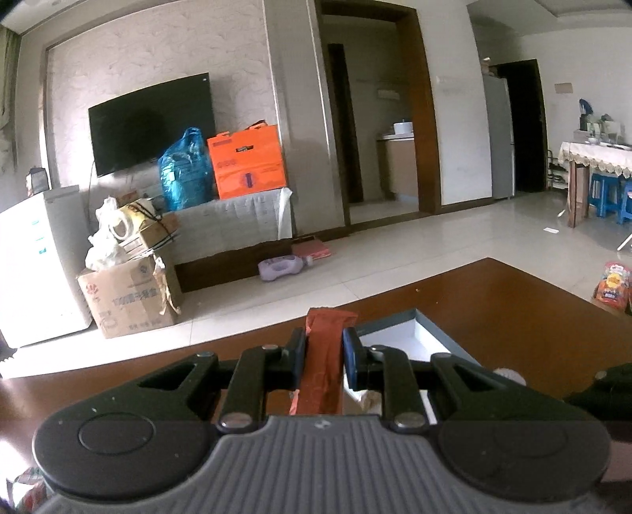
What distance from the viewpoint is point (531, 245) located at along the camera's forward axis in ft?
5.486

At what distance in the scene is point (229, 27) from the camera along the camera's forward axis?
61.26 inches

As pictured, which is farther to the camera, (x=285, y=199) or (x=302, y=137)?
(x=302, y=137)

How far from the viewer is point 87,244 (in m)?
1.531

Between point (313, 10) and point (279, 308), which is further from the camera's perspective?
point (313, 10)

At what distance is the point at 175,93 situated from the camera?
1.550 m

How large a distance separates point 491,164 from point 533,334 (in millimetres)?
3073

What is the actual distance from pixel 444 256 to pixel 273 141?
1.224m

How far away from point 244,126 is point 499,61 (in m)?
4.081

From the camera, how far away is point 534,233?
1888 millimetres

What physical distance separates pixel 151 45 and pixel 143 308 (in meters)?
1.844

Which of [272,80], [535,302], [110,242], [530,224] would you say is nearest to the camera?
[535,302]

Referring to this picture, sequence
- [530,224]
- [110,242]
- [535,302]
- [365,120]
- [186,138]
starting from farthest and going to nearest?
[365,120] > [530,224] > [186,138] > [110,242] > [535,302]

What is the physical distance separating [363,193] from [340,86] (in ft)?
4.539

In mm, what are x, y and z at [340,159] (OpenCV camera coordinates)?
(137, -796, 2161)

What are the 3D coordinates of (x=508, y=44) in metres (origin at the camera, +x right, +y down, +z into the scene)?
(2.767, -3.253, 2.775)

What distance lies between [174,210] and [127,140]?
0.683 m

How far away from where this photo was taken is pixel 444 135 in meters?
2.383

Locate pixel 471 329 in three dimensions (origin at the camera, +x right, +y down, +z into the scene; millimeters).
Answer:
(199, 88, 352)

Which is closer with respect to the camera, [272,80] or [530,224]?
[272,80]

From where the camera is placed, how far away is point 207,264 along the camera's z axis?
5.471ft

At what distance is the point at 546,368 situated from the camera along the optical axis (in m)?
0.250

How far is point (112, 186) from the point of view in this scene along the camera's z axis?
5.419 feet
